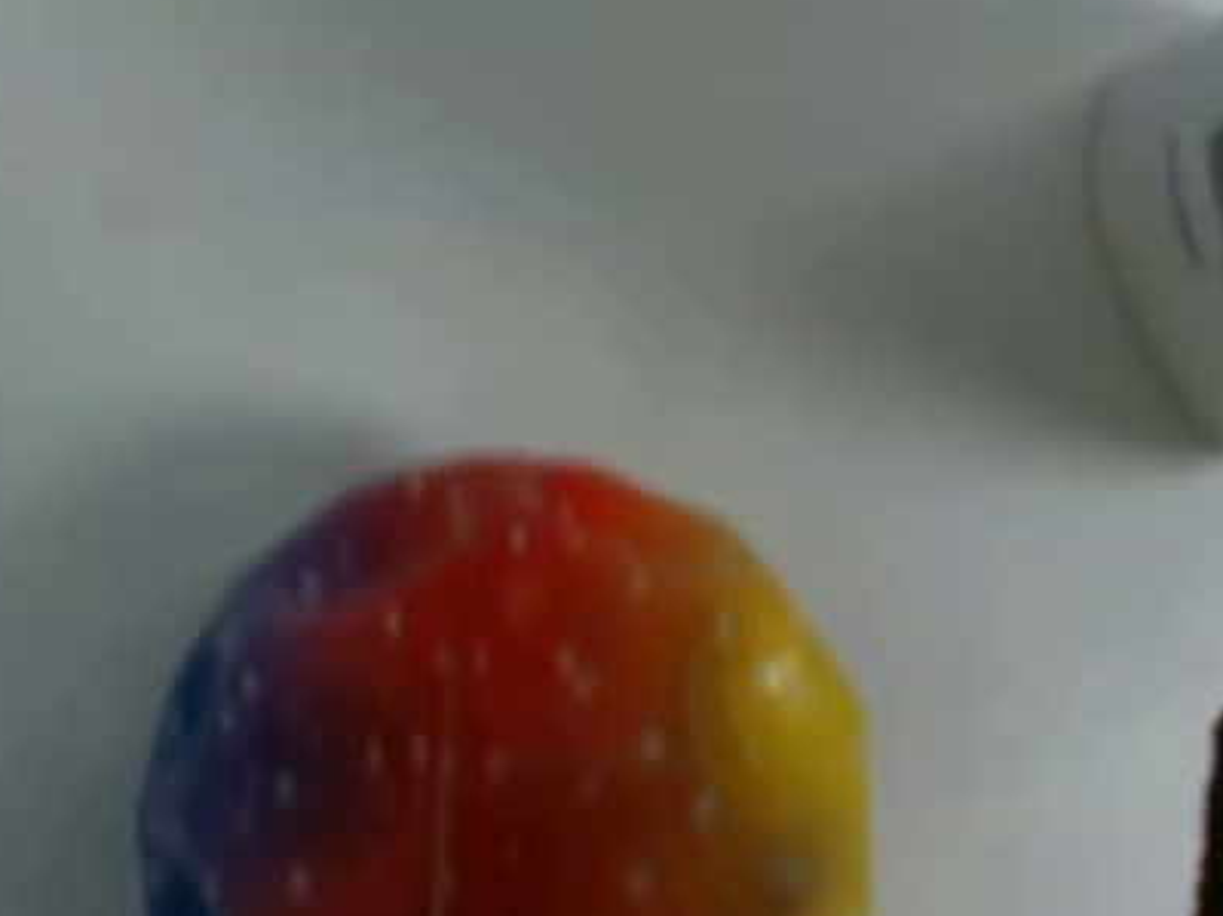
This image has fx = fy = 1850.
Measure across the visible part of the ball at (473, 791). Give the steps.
Physical span: about 5.9 cm
Edge pixels: (142, 791), (868, 791)
Apparent span = 868 - 142 = 726 px
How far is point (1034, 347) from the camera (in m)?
0.21
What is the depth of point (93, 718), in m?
0.19
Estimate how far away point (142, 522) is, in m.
0.20
